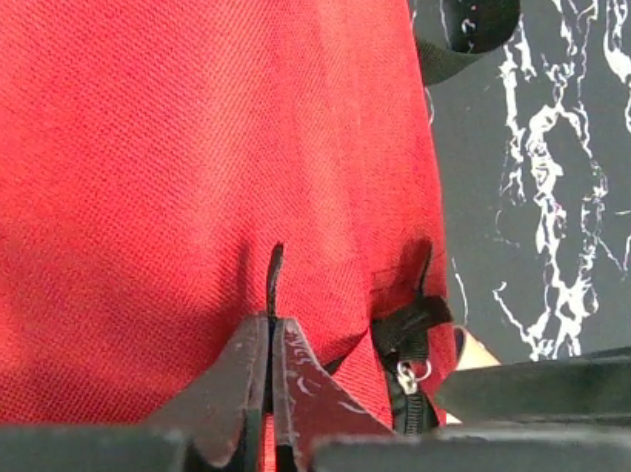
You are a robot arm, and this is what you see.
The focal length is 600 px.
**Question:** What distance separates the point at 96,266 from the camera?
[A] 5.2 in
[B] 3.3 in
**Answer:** A

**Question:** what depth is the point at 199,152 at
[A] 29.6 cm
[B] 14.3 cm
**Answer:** B

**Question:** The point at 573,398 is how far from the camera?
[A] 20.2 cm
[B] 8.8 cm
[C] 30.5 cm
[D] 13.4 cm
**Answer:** A

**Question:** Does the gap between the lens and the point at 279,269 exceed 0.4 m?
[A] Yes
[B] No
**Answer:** B

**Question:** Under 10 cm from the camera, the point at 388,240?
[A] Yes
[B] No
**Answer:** B

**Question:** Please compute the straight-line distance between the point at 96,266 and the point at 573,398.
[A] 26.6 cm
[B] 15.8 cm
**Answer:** B

